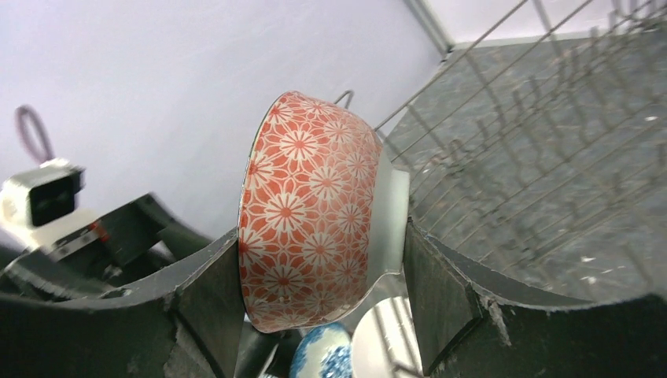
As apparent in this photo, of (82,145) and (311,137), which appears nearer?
(311,137)

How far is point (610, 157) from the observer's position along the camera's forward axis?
42.9cm

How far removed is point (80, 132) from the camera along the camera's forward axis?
2.052 ft

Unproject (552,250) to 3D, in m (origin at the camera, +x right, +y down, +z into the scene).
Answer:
(0.272, 0.075, 0.416)

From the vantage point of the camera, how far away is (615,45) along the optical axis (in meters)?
0.516

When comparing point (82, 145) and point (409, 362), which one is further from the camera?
point (82, 145)

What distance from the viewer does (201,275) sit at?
0.088m

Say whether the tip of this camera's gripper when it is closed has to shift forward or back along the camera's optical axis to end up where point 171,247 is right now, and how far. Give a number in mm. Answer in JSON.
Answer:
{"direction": "forward", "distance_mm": 185}

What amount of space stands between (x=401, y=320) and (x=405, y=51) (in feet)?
2.240

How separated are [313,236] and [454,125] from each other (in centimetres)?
62.7

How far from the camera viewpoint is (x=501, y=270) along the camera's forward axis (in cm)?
44.7

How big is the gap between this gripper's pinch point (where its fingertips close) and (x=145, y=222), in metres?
0.262

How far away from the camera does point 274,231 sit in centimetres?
11.3

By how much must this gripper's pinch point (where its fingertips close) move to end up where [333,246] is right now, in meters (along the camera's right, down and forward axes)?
(0.002, 0.003, -0.031)

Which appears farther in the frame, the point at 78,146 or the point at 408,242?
the point at 78,146

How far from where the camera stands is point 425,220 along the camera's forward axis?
58.6cm

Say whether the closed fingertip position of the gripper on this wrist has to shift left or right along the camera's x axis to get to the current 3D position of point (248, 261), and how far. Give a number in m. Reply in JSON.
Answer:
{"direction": "left", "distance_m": 0.027}

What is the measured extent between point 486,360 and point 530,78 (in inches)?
26.10

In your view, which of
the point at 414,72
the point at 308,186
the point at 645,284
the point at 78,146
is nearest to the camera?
the point at 308,186

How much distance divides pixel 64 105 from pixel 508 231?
764 mm

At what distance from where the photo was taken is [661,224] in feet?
1.168

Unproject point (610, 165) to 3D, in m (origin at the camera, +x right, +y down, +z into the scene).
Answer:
(0.351, -0.031, 0.424)

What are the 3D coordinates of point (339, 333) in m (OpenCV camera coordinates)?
(0.011, 0.202, 0.478)

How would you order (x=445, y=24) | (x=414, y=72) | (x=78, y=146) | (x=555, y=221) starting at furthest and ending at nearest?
(x=414, y=72)
(x=445, y=24)
(x=78, y=146)
(x=555, y=221)

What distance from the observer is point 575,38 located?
1.896 feet

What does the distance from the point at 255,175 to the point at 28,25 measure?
694 millimetres

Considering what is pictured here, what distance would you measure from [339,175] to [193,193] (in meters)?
0.696
